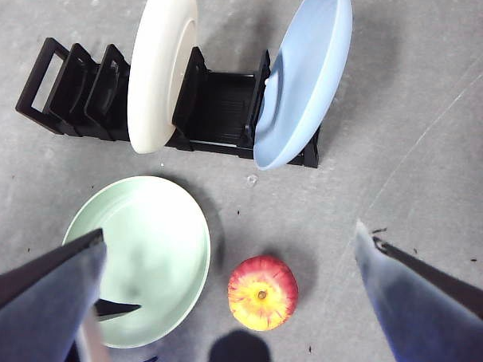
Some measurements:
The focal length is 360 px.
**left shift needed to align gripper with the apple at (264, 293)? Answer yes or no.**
no

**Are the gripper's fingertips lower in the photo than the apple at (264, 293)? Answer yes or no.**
no

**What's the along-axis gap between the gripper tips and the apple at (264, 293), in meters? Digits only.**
0.161

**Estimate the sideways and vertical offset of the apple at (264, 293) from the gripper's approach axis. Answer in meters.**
0.029 to the right; 0.161 down

